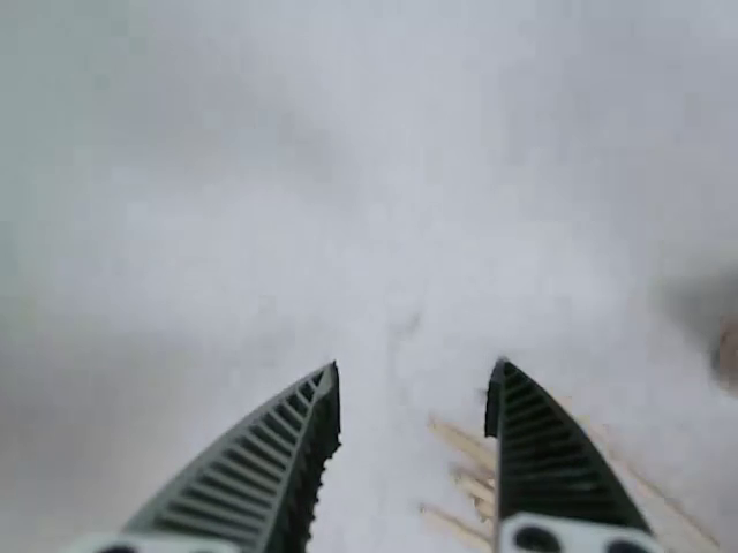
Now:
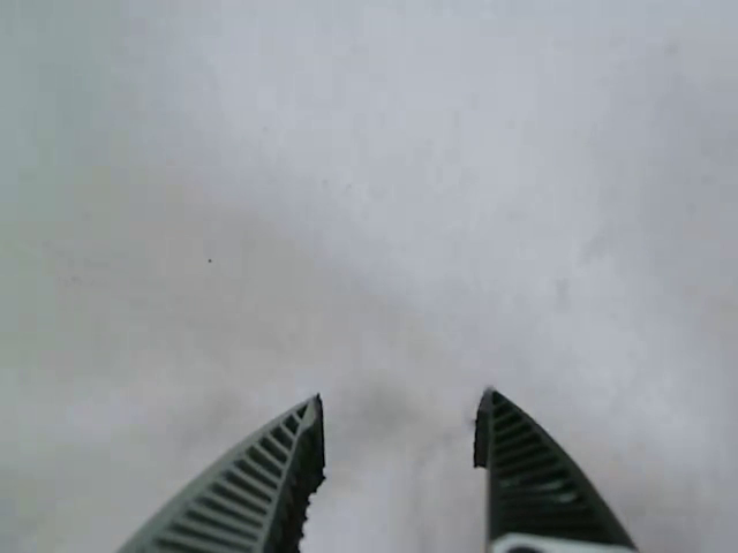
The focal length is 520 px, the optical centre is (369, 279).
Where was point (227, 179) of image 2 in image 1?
[216, 238]
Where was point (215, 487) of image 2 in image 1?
on the gripper
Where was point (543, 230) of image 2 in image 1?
[444, 226]
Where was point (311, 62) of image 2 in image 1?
[251, 144]
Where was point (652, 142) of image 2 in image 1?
[514, 144]
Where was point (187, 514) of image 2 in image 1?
on the gripper
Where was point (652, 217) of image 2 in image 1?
[522, 199]
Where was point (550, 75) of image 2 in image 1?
[427, 112]
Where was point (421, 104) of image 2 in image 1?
[336, 156]
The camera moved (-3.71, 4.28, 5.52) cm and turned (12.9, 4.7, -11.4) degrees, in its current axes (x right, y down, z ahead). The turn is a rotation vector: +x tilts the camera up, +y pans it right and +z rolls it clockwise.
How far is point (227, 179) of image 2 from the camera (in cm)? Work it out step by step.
Same point in image 1: (216, 238)
Lens distortion: small
Without the rotation = (216, 238) rotated by (-12.9, -4.7, 11.4) degrees = (168, 321)
Parallax in y = 321 - 179 = 142 px
Pixels from centre = 321 - 279 = 42 px
Depth = (focal length * move down - pixels from centre * move ahead) / parallax = (520 * 4.28 - 42 * 5.52) / 142 = (2225.6 - 231.84) / 142 = 1993.76 / 142 = 14.0 cm
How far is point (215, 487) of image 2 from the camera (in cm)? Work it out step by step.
Same point in image 1: it moves with the camera, so can't triangulate
Estimated depth ≈ 8.8 cm
